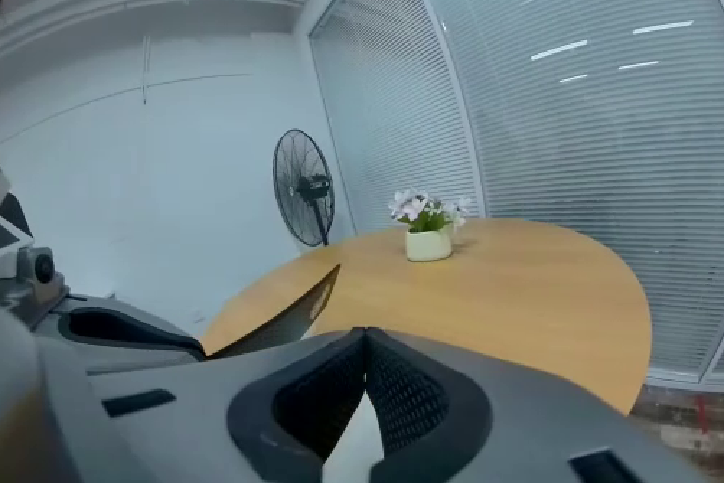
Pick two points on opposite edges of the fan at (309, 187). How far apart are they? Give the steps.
Physical size: about 38.9 cm
Endpoints: (275, 192), (331, 184)
Size in the image = sqrt((331 - 275)^2 + (192 - 184)^2) = 57 px
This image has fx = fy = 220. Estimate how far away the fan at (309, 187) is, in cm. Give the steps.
Depth = focal length * physical size / size in the image = 220 * 38.9 / 57 = 150.1 cm
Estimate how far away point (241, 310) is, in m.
0.481
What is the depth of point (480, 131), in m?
0.807
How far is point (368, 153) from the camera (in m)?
1.406
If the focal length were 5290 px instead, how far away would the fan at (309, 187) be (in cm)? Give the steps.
Depth = focal length * physical size / size in the image = 5290 * 38.9 / 57 = 3610.2 cm
